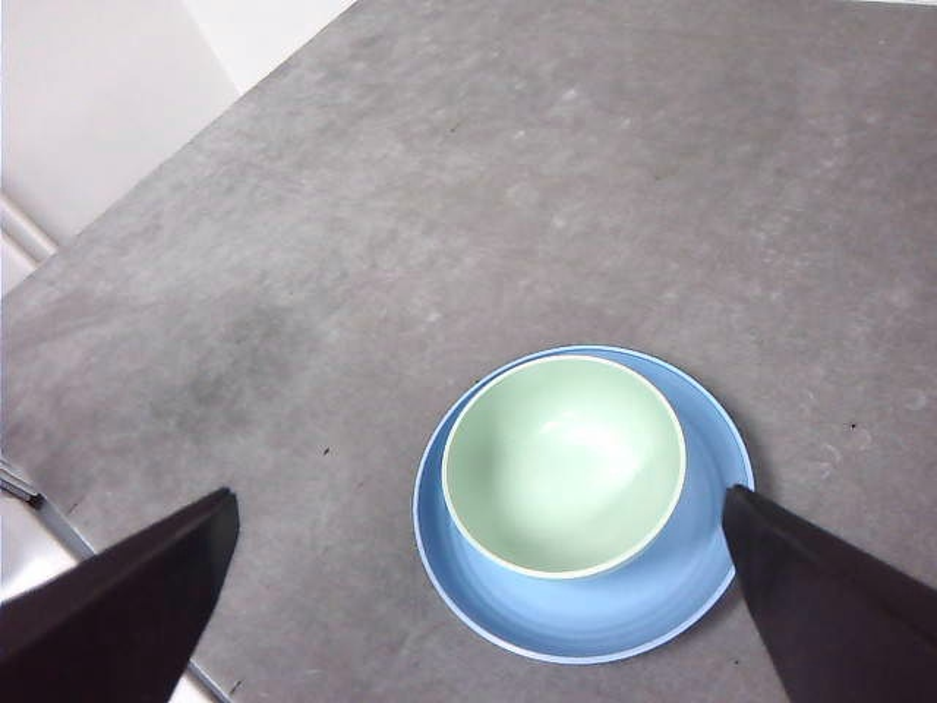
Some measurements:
The pale green bowl near (564,457) - right of the hand or not? Yes.
Where does the blue plate near (620,614) sit laterally compared with the fingertips (cm)? Right by 7.6 centimeters.
Question for the scene: gripper goes 14 centimeters ahead in its facing direction — is the blue plate near (620,614) still beyond it? Yes.
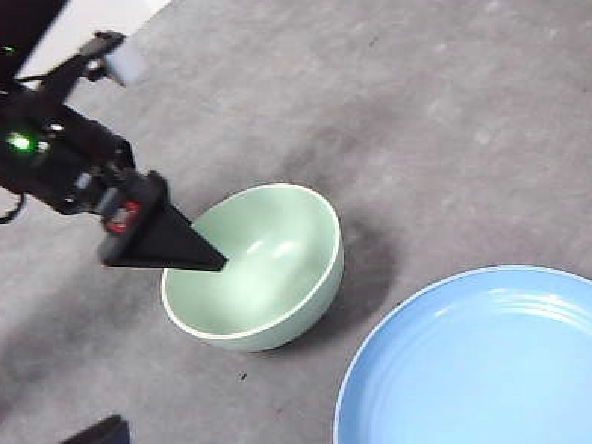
The pale green bowl near (274,232) - right of the hand or not? No.
Where does the blue plate near (491,399) sit laterally compared with the fingertips (cm)? Right by 6.7 centimeters.
Question for the scene: gripper goes 70 centimeters ahead in its facing direction — is the pale green bowl near (274,232) still beyond it? No.
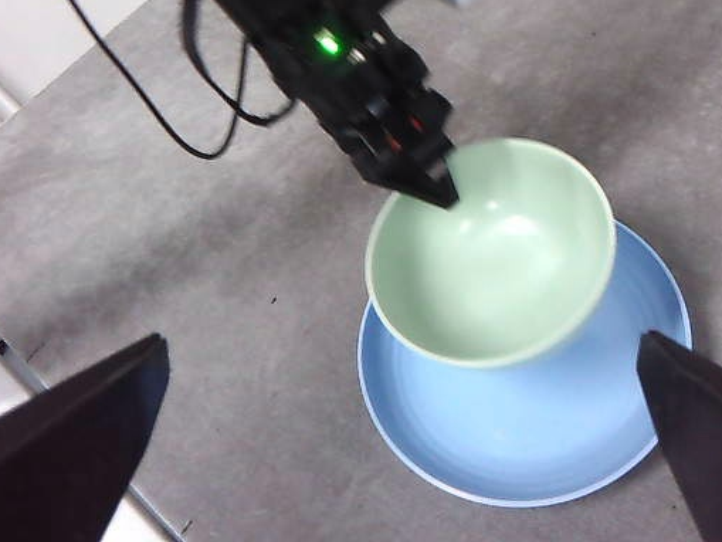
The blue plate near (541,432) - right of the hand or not? Yes.
Where does the pale green bowl near (484,283) sit laterally compared with the fingertips (cm)? Right by 4.7 centimeters.
Question for the scene: gripper goes 50 centimeters ahead in its facing direction — is the pale green bowl near (484,283) still beyond it? No.
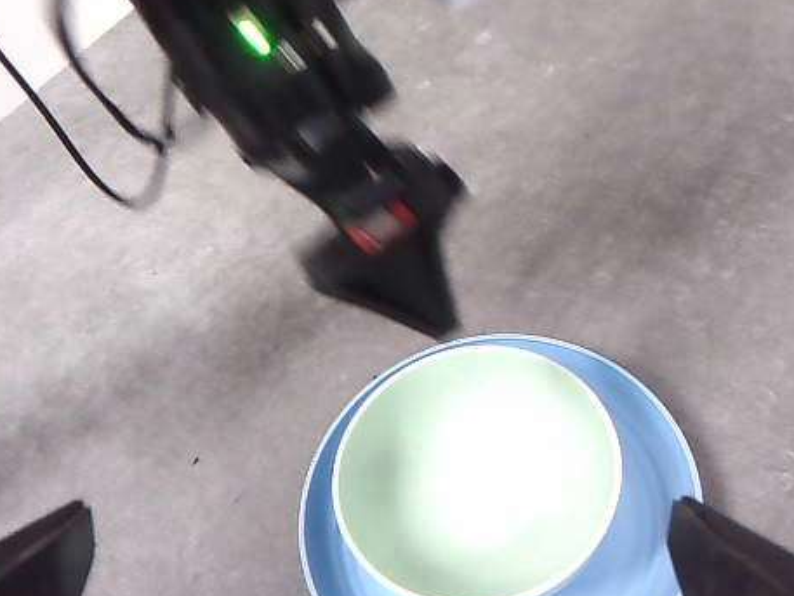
The pale green bowl near (476,485) - right of the hand or not? Yes.
Question for the scene: gripper goes 40 centimeters ahead in its facing direction — is the pale green bowl near (476,485) still beyond it? No.
